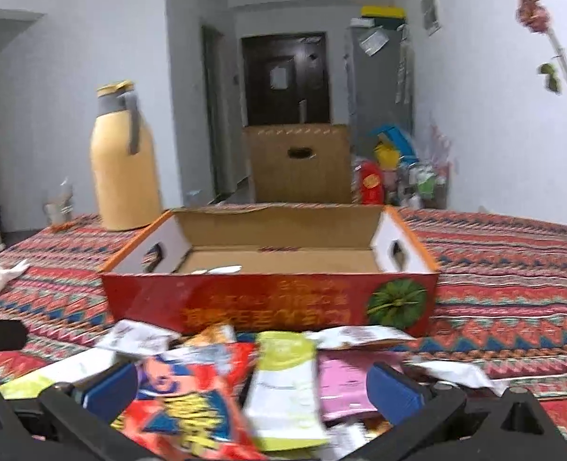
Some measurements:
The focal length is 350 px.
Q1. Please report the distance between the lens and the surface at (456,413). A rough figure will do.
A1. about 0.07 metres

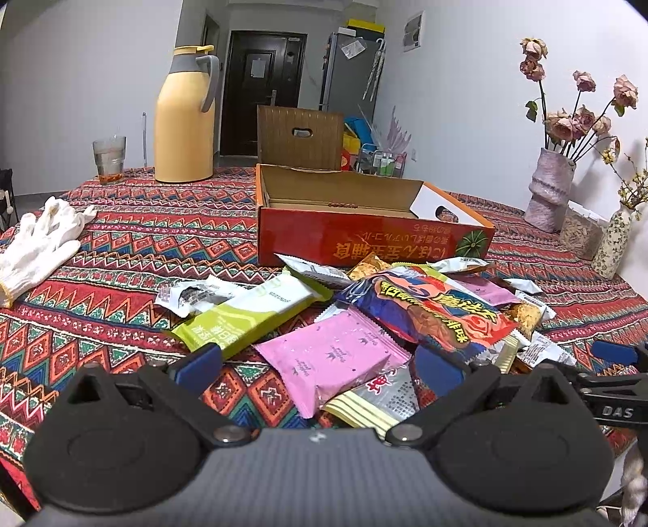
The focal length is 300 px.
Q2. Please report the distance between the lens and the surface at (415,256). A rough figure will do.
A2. about 0.38 metres

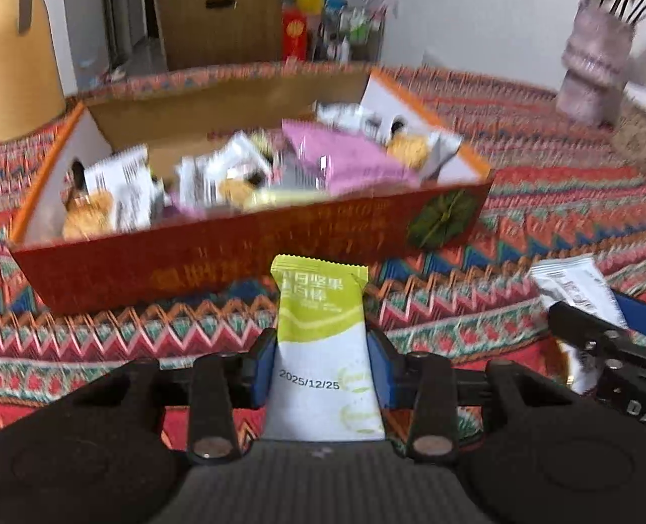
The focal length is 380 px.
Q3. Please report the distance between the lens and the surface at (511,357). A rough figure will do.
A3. about 0.22 metres

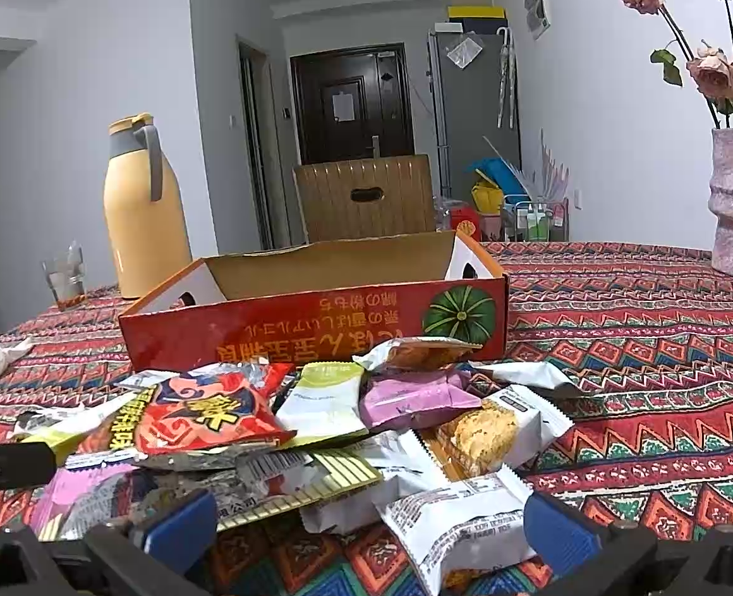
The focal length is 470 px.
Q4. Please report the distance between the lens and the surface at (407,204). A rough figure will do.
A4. about 1.36 metres

